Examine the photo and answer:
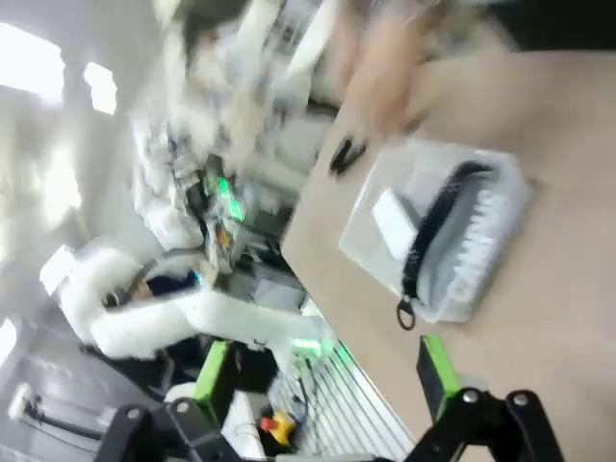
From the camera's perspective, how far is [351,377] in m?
0.80

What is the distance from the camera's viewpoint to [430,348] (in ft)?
0.43

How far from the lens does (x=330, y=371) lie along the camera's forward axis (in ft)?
2.90

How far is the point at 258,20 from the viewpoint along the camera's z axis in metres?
4.15

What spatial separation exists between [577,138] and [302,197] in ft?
2.72

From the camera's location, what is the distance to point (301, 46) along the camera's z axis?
1868 millimetres

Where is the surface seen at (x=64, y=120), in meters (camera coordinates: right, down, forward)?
(-2.359, -1.135, 2.639)

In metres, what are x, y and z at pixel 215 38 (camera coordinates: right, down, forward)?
(-1.475, -3.149, 4.724)

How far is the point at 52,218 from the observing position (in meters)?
3.09

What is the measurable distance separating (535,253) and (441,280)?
0.399 ft

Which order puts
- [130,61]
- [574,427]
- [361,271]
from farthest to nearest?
[130,61], [361,271], [574,427]

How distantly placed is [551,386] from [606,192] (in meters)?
0.22

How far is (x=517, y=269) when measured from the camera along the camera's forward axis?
364 millimetres

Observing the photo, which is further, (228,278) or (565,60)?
(228,278)

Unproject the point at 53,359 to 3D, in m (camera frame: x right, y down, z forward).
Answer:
(-3.027, 1.445, 3.142)

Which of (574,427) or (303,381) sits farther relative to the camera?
(303,381)

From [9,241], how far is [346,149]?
10.117ft

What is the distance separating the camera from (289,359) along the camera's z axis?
93.8 cm

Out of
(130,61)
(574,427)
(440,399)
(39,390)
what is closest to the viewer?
(440,399)

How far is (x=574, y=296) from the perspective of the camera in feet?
0.93

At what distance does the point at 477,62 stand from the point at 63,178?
3908 mm

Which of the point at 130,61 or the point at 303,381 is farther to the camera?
the point at 130,61

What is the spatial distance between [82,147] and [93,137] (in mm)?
281
